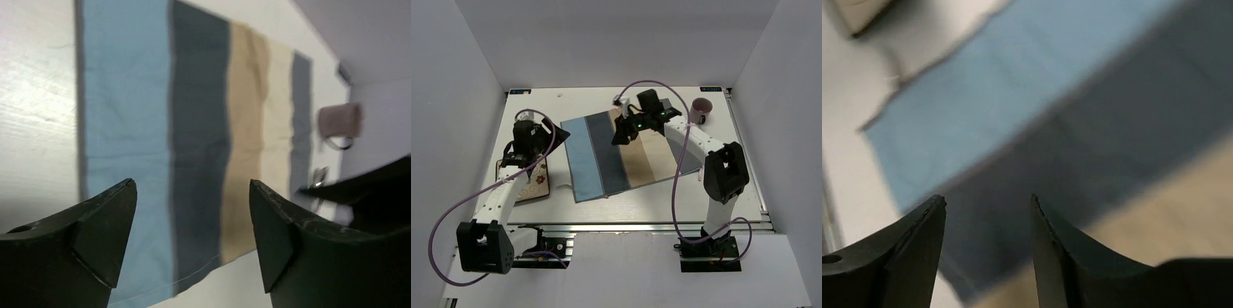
**Compute the distance along the gripper's forward axis from the finger tips to the blurred placemat at pixel (1049, 88). [centimeters]**
16.4

**which way to nudge the arm for the blurred placemat at pixel (1049, 88), left or right**
right

